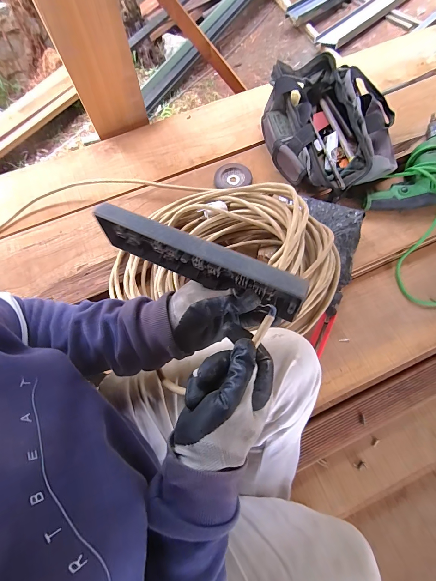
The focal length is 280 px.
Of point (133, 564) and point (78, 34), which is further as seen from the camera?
point (78, 34)

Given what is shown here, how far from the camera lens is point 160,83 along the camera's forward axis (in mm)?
2237

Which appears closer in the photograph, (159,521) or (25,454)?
(25,454)

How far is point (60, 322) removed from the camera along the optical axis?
0.347 meters

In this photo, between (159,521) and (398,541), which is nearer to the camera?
(159,521)

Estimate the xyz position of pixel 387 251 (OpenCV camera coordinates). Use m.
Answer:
(0.370, -0.086, 0.612)

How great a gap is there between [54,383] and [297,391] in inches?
11.79

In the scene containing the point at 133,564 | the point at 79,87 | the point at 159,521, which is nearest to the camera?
the point at 133,564

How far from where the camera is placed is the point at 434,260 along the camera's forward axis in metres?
0.635

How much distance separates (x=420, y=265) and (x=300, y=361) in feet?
1.465

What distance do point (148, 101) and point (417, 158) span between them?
2200mm

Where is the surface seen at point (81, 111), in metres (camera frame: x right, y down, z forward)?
(-1.032, -1.357, 2.127)

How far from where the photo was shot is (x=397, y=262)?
0.638 meters

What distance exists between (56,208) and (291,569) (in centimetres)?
78.5

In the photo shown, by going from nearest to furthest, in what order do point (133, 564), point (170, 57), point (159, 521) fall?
point (133, 564)
point (159, 521)
point (170, 57)

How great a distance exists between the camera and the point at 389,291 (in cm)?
61.6

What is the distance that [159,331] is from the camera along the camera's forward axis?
31.3cm

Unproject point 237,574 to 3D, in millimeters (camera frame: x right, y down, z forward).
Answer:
(23, 347, 344)

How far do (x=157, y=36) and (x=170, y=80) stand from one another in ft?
1.098

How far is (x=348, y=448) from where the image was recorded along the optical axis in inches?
25.15

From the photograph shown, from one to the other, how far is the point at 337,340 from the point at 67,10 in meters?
0.845

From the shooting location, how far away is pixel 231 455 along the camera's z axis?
0.241 m

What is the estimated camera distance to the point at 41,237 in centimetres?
62.2
